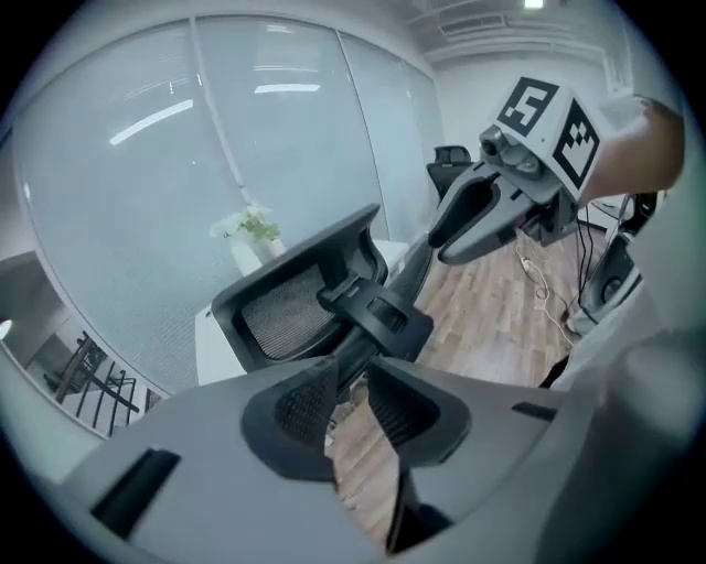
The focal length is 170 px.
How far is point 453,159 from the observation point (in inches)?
42.05

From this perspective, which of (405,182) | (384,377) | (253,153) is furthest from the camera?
(405,182)

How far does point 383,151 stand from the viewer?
4.066ft

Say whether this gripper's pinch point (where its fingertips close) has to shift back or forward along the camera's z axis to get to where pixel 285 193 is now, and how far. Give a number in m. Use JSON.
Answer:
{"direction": "forward", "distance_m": 0.722}

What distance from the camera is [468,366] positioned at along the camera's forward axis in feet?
2.71

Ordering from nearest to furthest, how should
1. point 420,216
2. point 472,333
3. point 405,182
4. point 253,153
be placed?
1. point 253,153
2. point 472,333
3. point 405,182
4. point 420,216

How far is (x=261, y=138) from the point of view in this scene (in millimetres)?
642

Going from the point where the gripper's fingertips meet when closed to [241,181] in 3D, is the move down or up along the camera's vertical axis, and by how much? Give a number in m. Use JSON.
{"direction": "up", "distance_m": 0.542}

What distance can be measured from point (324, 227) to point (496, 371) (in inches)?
55.05

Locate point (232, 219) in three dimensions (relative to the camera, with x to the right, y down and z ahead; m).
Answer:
(-0.461, -0.227, 0.525)

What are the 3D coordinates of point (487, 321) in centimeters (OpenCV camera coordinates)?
(95.6, 30.0, 99.9)

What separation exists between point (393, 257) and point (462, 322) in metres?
0.91

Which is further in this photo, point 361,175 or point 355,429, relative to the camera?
point 361,175

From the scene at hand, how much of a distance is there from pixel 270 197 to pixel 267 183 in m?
0.08

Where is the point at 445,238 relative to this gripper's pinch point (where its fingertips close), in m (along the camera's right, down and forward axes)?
(0.100, -0.103, 0.072)

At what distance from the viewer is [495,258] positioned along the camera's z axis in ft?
4.70

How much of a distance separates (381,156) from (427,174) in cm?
98.4

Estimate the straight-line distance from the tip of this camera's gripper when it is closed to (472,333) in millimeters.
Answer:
1227

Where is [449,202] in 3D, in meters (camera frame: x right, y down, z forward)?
(0.110, -0.090, 0.167)

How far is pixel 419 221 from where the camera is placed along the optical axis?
2011 millimetres

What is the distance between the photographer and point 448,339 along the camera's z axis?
1009 millimetres

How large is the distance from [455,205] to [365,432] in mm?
1063

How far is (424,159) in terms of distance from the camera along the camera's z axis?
1.74m

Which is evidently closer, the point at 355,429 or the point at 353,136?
the point at 355,429

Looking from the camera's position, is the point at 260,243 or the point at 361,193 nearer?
the point at 260,243

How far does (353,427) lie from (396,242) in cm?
98.9

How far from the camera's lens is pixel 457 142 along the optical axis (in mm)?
2033
